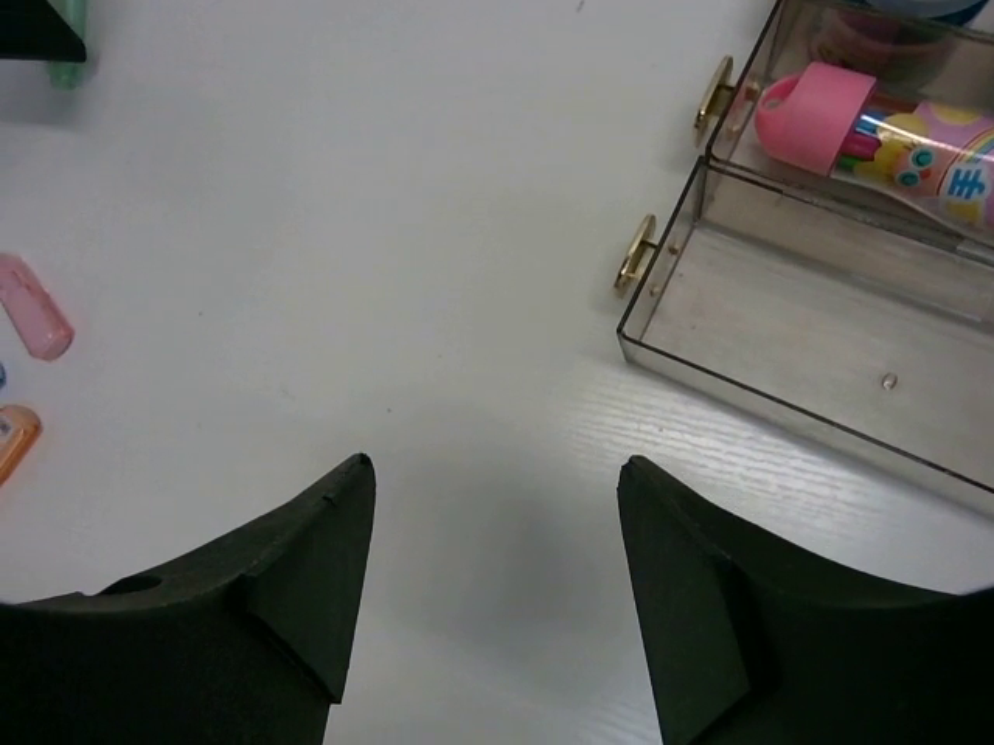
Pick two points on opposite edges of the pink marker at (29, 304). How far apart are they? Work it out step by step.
True size ≈ 2.6 cm
Edges: (11, 317), (46, 294)
Size in pixels = √((46 - 11)² + (317 - 294)²) = 42 px
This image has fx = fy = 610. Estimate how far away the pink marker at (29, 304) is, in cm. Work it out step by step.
Distance = focal length × true size / size in pixels = 610 × 2.6 / 42 = 37.8 cm
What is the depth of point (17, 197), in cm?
40.9
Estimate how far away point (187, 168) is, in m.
0.38
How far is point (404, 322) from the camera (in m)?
0.33
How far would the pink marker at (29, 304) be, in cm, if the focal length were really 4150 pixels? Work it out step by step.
Distance = focal length × true size / size in pixels = 4150 × 2.6 / 42 = 256.9 cm
